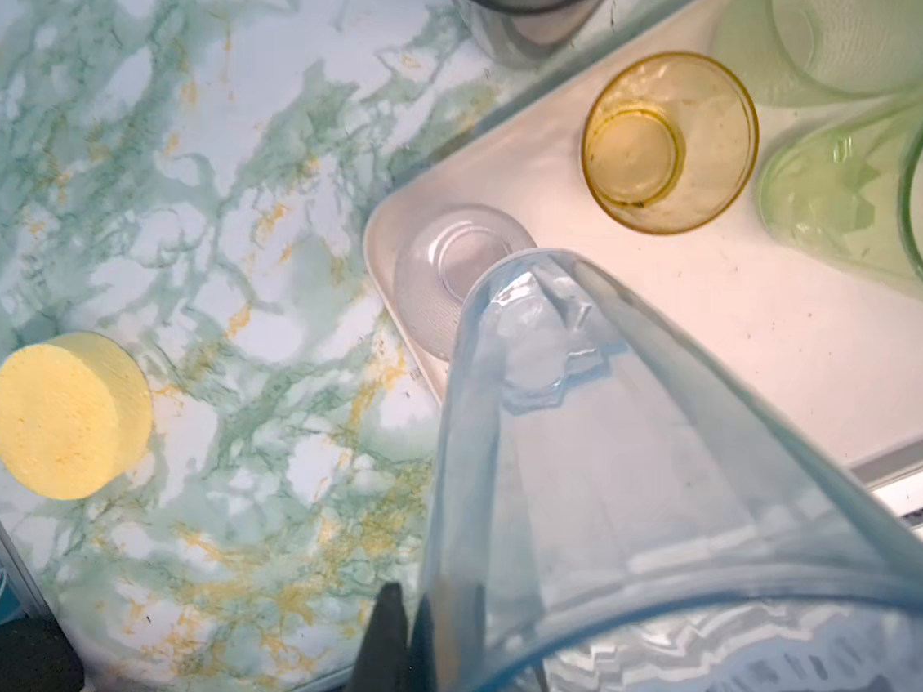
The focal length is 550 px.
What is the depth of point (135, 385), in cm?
38.4
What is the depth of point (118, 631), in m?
0.430
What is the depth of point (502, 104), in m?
0.327
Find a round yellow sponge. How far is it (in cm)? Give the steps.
Pixel: (69, 405)
Edges: (1, 457), (138, 367)
Apparent span = √((138 - 1)² + (457 - 367)²) = 164 px
Physical span ≈ 10.9 cm
Distance from the camera = focal length × physical span / apparent span = 550 × 10.9 / 164 = 36.6 cm
